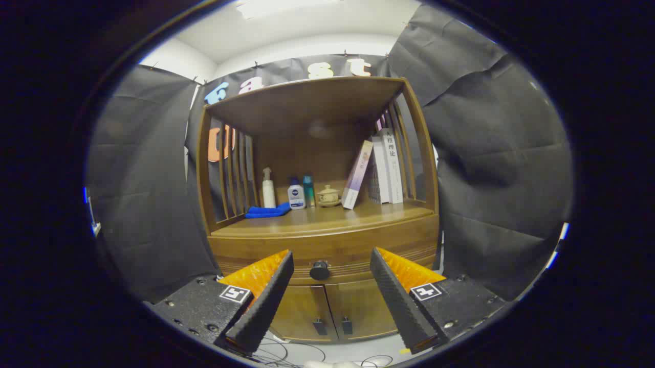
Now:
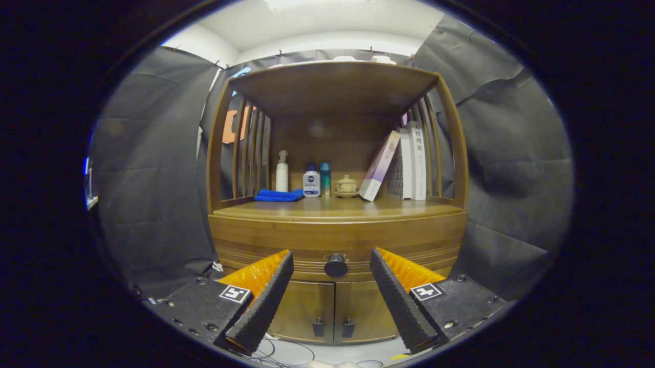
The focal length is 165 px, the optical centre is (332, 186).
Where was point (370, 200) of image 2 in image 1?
[350, 208]
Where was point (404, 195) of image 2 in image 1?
[382, 200]
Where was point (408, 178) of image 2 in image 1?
[384, 184]
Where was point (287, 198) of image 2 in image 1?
[275, 213]
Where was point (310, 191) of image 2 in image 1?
[296, 204]
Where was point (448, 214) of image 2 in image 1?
[421, 217]
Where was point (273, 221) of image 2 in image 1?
[264, 237]
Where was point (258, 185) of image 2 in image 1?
[247, 201]
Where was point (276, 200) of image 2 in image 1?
[266, 216]
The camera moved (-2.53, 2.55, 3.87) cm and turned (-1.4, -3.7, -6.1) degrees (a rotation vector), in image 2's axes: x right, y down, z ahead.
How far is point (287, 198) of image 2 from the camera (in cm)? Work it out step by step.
In image 1: (275, 213)
Lens distortion: small
Corrected for the turn = (275, 213) rotated by (1.4, 3.7, 6.1) degrees = (285, 203)
Disparity in y = 203 − 198 = 5 px, too small to triangulate
Depth by eye ≈ 47.7 cm
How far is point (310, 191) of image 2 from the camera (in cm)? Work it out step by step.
In image 1: (296, 204)
Lens distortion: small
Corrected for the turn = (296, 204) rotated by (1.4, 3.7, 6.1) degrees = (306, 196)
Disparity in y = 196 − 191 = 5 px, too small to triangulate
Depth by eye ≈ 58.5 cm
